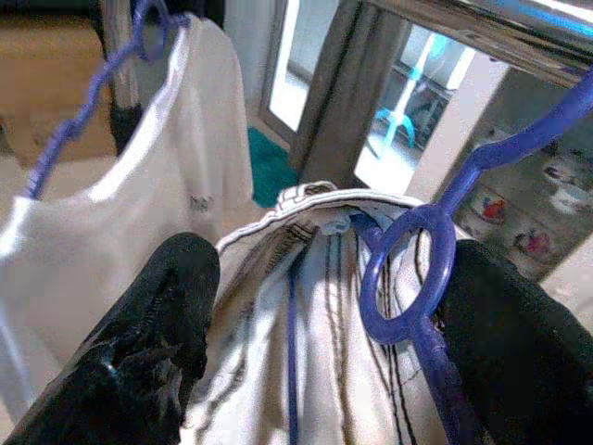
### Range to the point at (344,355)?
about 11.3 centimetres

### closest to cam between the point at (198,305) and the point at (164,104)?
the point at (198,305)

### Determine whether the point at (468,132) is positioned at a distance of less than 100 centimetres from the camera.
yes

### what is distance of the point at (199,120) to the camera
about 34.9 centimetres

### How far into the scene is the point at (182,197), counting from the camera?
about 36.9 centimetres

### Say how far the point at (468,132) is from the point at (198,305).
about 67.7 centimetres

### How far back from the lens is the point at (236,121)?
about 43.2 centimetres

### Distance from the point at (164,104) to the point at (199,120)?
about 5.3 centimetres

